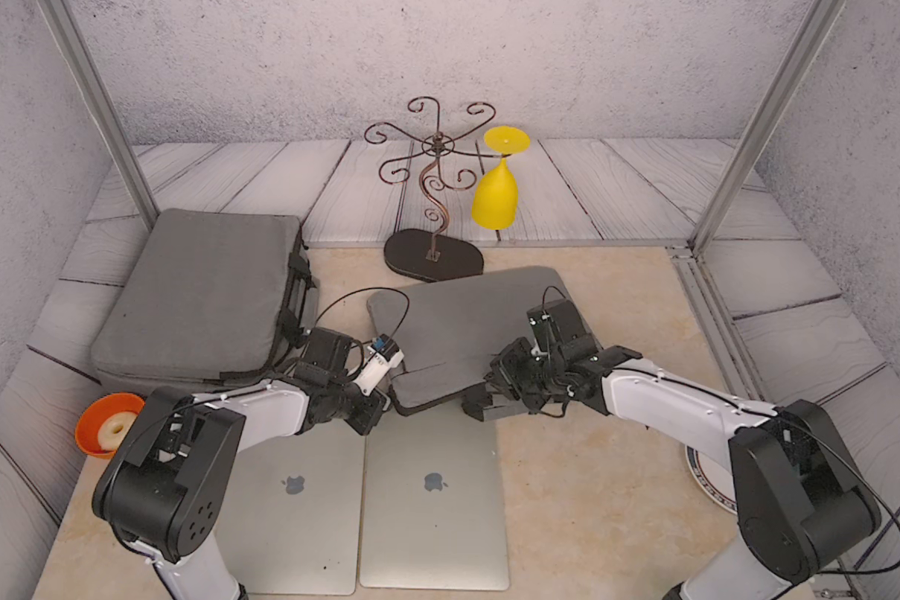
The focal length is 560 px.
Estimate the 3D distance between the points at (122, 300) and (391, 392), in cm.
52.9
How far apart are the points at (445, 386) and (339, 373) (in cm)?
20.6
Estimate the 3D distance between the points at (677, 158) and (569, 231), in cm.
25.7
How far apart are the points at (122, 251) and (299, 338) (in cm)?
39.2
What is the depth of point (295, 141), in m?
1.085
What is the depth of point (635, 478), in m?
0.896
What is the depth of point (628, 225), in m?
1.249
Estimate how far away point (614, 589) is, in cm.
79.9
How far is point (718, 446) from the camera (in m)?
0.511
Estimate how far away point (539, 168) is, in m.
1.135
